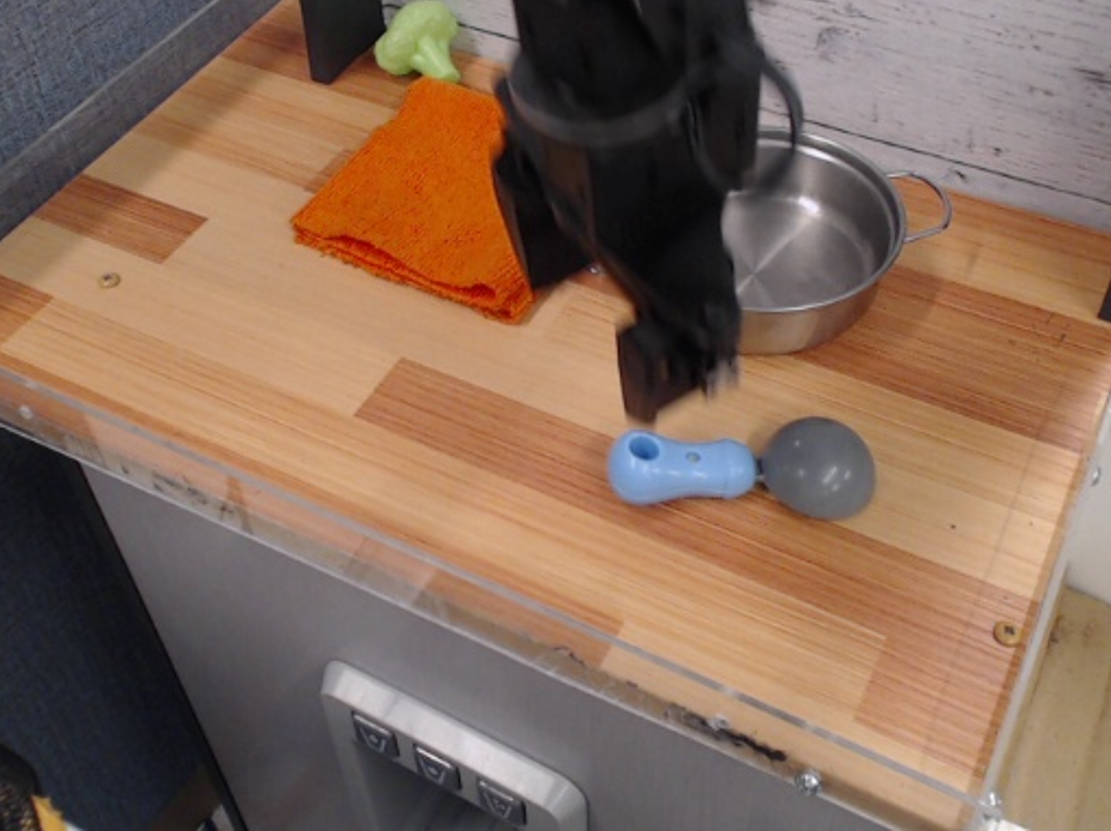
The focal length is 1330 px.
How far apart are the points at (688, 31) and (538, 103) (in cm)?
3.8
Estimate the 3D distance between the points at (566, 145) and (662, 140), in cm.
2.6
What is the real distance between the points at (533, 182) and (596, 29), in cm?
9.9
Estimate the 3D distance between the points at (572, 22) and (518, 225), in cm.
10.9
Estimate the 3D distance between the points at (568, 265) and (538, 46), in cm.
11.8
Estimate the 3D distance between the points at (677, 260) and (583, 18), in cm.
7.5
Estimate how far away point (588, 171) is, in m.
0.297
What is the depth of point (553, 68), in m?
0.283
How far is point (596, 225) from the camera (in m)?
0.313
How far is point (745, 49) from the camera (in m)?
0.297
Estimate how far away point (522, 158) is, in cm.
35.5
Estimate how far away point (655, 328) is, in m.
0.322
